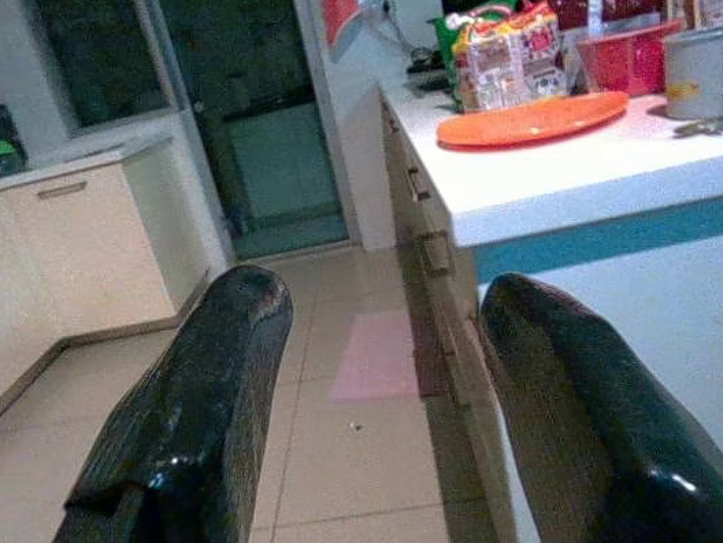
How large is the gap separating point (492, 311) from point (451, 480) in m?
1.170

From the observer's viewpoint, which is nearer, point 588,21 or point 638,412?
point 638,412

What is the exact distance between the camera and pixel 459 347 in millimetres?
871

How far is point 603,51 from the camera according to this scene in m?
0.716

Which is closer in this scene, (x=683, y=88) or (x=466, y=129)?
(x=683, y=88)

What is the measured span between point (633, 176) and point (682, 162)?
4.1 centimetres

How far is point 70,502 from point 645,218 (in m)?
0.498

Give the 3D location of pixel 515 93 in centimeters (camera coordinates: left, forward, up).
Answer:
(-22.8, 82.4, 26.3)

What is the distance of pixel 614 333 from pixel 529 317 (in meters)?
0.013

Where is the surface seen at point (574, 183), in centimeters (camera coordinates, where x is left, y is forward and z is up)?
(-17.5, 46.2, 7.3)

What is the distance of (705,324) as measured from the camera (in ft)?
1.701

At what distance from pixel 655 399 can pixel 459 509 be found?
1.142 m

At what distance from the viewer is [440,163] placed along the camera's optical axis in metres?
0.632

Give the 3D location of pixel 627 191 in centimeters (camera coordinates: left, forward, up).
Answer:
(-21.4, 45.2, 6.5)

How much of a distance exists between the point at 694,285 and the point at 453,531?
0.744m

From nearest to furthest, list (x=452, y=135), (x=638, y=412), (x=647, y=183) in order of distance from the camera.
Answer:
(x=638, y=412)
(x=647, y=183)
(x=452, y=135)

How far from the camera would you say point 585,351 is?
7.3 centimetres

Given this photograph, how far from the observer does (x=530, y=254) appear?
48.5 centimetres

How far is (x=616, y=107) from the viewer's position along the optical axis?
0.622 m

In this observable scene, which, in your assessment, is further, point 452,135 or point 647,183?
point 452,135

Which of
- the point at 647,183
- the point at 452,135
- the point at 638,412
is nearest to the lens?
the point at 638,412

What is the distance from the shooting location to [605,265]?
49.1cm

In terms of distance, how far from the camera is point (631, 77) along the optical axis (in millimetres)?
714
